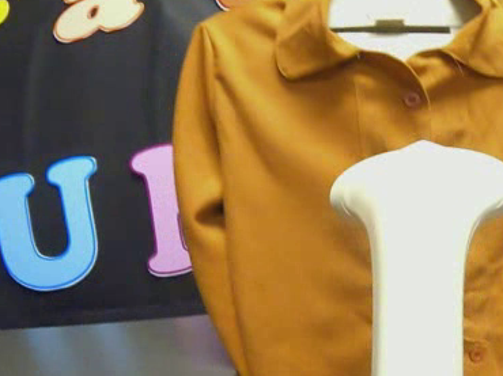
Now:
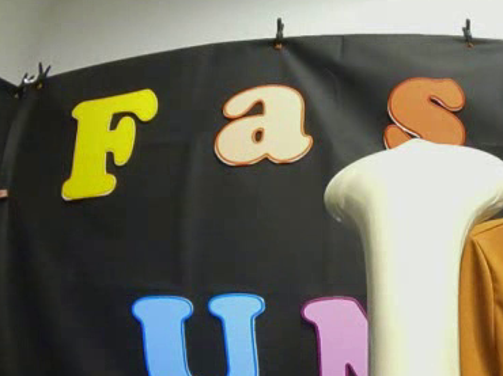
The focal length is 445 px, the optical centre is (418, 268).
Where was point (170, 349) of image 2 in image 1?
[18, 229]
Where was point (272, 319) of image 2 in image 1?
[104, 178]
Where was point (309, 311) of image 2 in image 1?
[137, 163]
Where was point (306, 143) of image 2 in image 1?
[137, 9]
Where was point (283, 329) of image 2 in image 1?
[115, 186]
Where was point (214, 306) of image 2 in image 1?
[51, 174]
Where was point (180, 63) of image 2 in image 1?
out of view
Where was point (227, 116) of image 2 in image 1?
[67, 2]
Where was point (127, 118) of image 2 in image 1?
out of view
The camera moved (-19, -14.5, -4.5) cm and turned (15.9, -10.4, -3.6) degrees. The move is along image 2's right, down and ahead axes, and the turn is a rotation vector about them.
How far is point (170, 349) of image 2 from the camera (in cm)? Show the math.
Same point in image 1: (18, 229)
Lens distortion: too large to triangulate
Depth by eye ≈ 88.7 cm
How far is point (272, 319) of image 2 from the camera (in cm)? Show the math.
Same point in image 1: (104, 178)
Lens distortion: too large to triangulate
Depth by eye ≈ 94.3 cm
